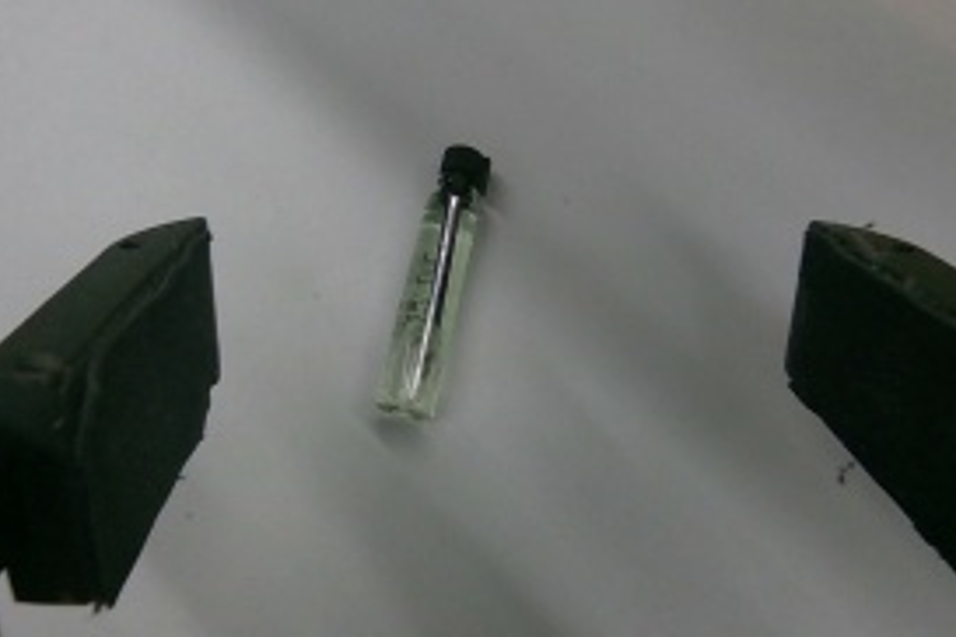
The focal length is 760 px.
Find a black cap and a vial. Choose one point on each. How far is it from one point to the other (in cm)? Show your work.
Black cap: at (467, 162), depth ≈ 14.5 cm
Vial: at (407, 390), depth ≈ 12.9 cm
Offset in the image plane ≈ 4.1 cm
Depth offset = 14.5 − 12.9 = 1.6 cm
Straight-line distance = √(offset in the image plane² + depth offset²) = √(4.1² + 1.6²) = 4.4 cm
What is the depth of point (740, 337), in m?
0.139
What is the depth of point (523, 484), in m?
0.127
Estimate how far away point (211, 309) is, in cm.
9.5
